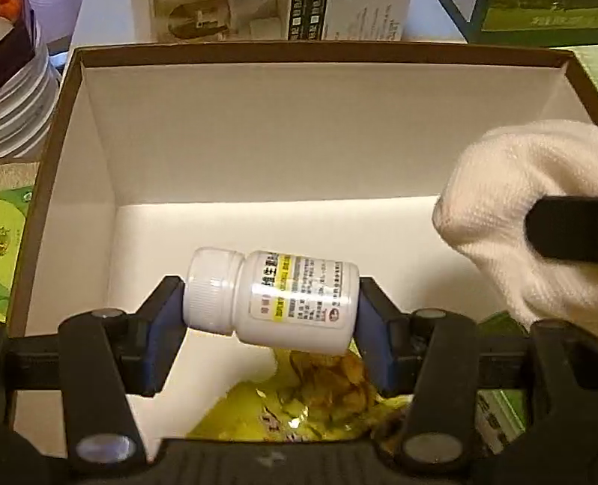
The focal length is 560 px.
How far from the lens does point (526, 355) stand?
0.292 ft

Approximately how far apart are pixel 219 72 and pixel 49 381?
17.4 centimetres

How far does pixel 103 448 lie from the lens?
0.064 meters

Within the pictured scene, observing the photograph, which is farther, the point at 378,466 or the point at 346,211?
the point at 346,211

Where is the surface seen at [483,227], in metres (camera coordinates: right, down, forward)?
(0.054, -0.003, 0.159)

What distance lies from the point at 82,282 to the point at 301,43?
0.446 ft

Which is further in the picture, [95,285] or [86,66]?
[95,285]

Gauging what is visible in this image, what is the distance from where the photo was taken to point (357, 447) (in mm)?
66

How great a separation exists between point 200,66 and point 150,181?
7.8cm

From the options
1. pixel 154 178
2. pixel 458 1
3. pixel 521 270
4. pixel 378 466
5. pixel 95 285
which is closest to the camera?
pixel 378 466

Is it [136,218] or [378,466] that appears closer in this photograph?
[378,466]

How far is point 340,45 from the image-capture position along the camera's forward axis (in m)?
0.226

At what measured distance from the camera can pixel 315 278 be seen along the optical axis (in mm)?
130

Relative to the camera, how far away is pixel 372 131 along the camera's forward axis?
26.9 centimetres

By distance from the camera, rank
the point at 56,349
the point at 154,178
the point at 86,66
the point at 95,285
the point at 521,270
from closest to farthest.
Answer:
the point at 56,349, the point at 521,270, the point at 86,66, the point at 95,285, the point at 154,178

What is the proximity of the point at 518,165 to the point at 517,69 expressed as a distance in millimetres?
115

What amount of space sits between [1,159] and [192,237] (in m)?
0.626

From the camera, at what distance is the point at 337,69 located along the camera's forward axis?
238 millimetres

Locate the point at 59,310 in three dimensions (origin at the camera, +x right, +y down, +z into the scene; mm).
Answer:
(-84, 26, 185)

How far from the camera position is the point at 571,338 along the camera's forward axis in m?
0.088

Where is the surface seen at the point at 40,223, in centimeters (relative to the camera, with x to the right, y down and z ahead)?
(-8.3, -0.4, 16.8)

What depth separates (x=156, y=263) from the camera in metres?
0.281

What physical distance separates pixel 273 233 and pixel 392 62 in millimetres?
110
